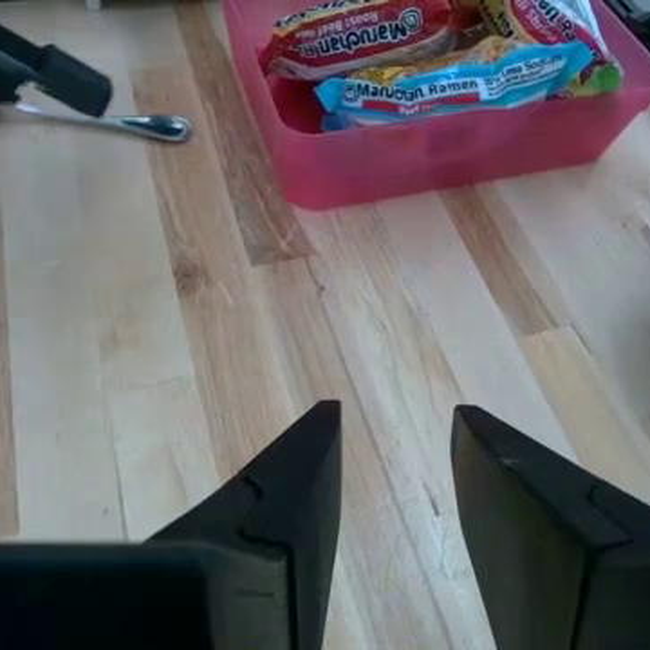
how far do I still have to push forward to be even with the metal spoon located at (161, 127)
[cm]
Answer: approx. 31 cm
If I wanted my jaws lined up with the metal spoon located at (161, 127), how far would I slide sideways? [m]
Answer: left 0.13 m
